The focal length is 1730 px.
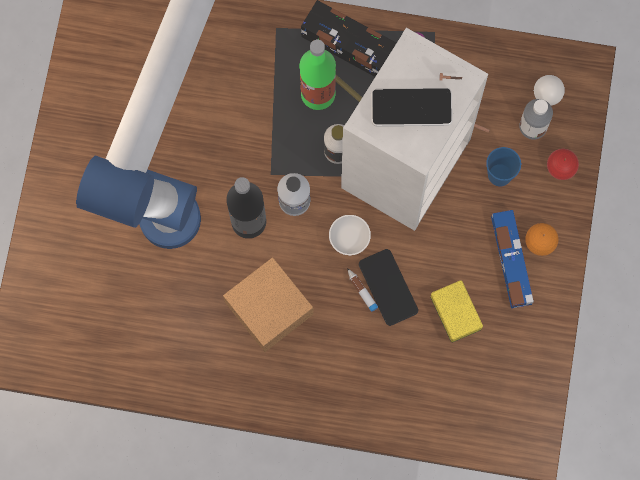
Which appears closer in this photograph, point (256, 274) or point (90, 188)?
point (90, 188)

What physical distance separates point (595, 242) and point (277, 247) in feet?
3.827

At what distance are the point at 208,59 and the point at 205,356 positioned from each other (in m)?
0.666

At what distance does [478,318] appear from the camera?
366.2cm

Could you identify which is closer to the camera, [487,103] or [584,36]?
[487,103]

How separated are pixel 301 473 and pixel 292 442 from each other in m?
0.083

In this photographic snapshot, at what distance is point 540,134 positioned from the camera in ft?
12.344

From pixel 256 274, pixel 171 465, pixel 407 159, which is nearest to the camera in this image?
pixel 407 159

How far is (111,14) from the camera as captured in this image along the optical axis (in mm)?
3865

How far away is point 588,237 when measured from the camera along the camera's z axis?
12.268 ft

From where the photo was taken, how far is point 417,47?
3379 mm

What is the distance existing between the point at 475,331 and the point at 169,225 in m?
0.686

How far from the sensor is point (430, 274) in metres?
3.722

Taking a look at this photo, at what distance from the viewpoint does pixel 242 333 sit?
3.694 metres

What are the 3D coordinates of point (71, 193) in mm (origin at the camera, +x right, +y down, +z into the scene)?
(-540, -101, 3768)

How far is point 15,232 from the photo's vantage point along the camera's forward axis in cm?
374.8

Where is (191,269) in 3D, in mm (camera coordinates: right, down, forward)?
(-276, 63, 3727)
